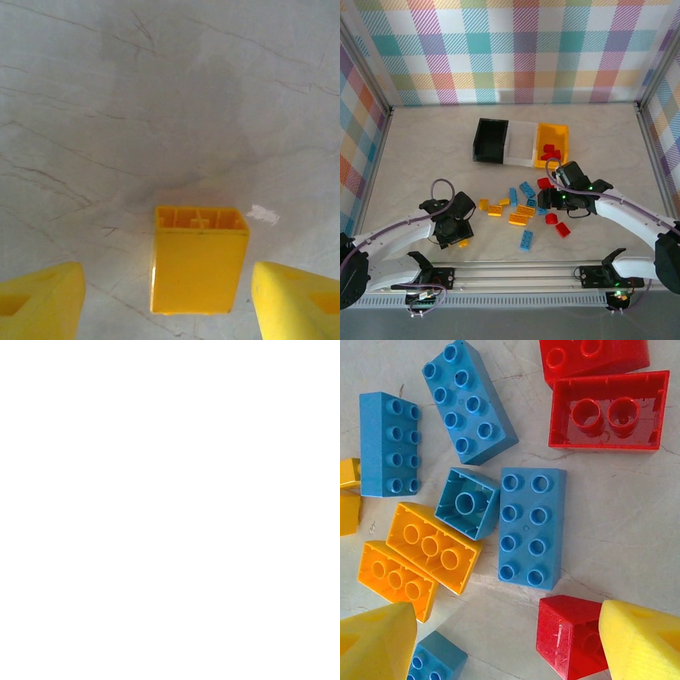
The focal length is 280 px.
Distance and direction, both horizontal and vertical, from the gripper's aim to the red brick at 569,638 (inches)? Answer in JSON. Positive means right and up.
Answer: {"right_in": 1.2, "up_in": -1.6}
In the direction the gripper is pointing, how far off is the red brick at 569,638 (inches)? Answer in JSON.
Answer: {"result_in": 1.0}
